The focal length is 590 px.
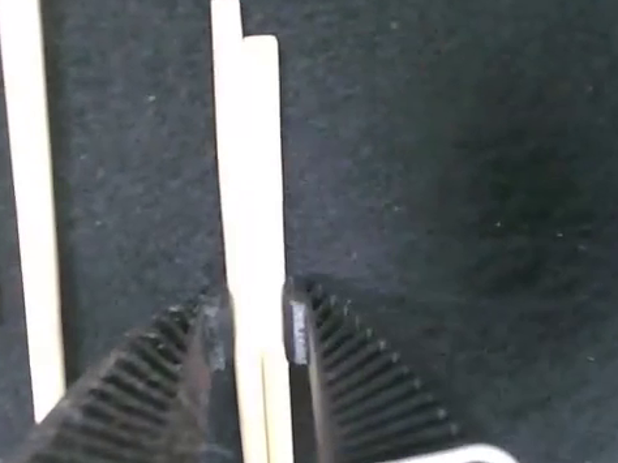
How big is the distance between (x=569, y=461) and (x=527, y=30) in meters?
0.108

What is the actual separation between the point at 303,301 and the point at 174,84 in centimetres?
4.9

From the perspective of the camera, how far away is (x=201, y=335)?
0.369ft

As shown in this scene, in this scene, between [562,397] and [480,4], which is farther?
[562,397]

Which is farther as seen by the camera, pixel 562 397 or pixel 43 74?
pixel 562 397

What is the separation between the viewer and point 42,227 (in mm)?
113

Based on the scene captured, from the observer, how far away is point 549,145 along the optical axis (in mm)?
116

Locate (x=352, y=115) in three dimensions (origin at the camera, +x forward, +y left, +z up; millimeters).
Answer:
(110, -8, 22)

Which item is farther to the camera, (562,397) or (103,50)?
(562,397)

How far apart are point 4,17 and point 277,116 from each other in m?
0.048

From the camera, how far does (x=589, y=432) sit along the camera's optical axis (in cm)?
14.8

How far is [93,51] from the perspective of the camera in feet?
0.337

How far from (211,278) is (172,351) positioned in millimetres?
21

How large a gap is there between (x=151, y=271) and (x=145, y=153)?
0.024 metres

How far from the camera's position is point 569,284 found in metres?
0.133

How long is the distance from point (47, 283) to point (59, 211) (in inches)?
0.60

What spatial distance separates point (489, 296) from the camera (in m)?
0.131

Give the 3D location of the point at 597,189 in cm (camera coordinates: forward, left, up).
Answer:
(12.3, -6.0, 0.9)

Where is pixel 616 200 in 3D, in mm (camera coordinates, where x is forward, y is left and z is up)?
(125, -65, 7)

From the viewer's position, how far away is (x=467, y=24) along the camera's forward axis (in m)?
0.105

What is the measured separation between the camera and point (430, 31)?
10.5 centimetres
